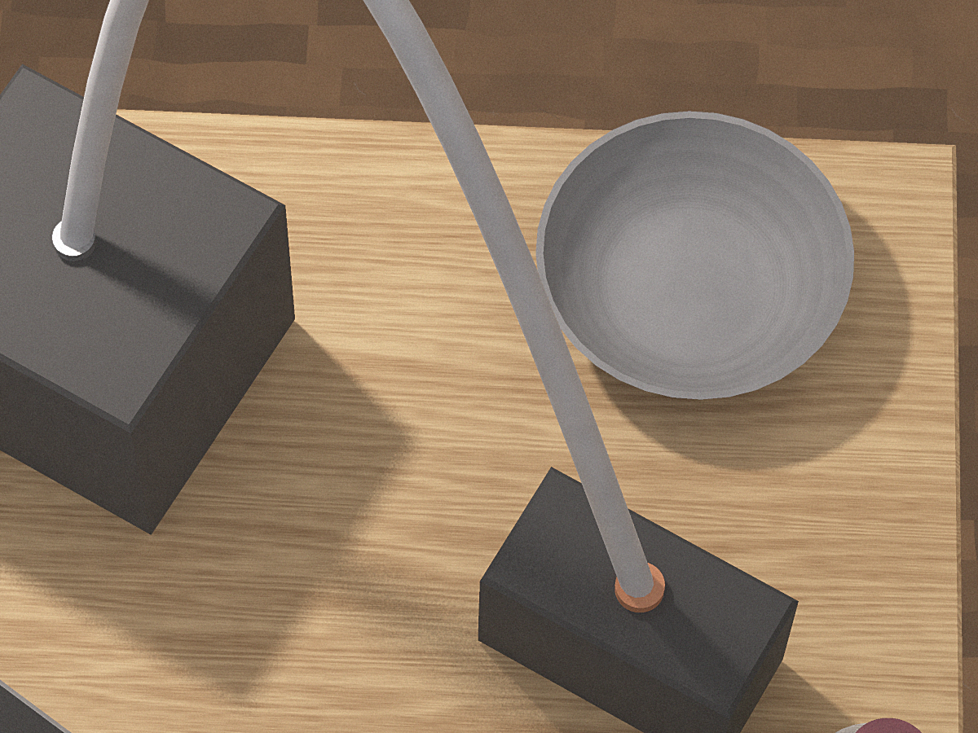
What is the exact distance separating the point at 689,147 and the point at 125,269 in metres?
0.254

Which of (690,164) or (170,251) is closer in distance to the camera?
(170,251)

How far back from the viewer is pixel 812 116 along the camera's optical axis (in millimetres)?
2315

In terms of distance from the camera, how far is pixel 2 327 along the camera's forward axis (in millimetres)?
1340

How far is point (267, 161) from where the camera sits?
1489 millimetres

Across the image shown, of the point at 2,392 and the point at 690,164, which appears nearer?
the point at 2,392

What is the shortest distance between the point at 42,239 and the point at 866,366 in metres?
0.337

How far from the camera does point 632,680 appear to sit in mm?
1347

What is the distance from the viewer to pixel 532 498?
1.358 metres

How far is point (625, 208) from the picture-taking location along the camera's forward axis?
58.03 inches

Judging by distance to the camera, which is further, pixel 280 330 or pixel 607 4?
pixel 607 4

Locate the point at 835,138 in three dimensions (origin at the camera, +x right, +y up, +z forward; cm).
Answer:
(22.0, 14.5, 230.9)

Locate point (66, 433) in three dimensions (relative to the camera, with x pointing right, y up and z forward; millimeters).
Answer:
(-159, -25, 1369)

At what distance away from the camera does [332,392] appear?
1.449 meters

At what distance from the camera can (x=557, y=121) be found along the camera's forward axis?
7.581 ft

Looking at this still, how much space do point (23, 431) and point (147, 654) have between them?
0.099 metres

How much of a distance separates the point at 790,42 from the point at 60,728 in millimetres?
1075
